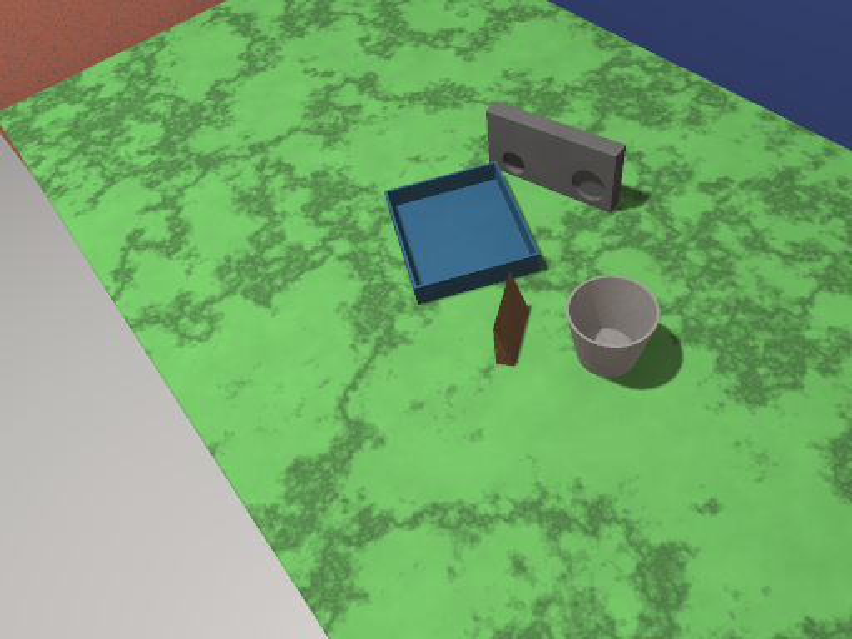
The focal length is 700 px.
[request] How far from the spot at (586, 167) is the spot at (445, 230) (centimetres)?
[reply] 18.9
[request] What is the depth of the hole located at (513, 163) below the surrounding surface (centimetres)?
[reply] 1.1
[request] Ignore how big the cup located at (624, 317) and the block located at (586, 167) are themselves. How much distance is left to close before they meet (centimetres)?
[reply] 16.4
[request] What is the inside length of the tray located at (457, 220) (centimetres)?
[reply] 16.6
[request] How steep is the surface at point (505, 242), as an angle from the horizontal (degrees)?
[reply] 0
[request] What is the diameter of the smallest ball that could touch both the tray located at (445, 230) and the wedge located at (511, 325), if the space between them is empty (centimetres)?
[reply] 4.0
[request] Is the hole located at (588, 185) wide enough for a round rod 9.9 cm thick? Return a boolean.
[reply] false
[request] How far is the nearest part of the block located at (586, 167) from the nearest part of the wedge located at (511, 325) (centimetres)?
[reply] 17.9
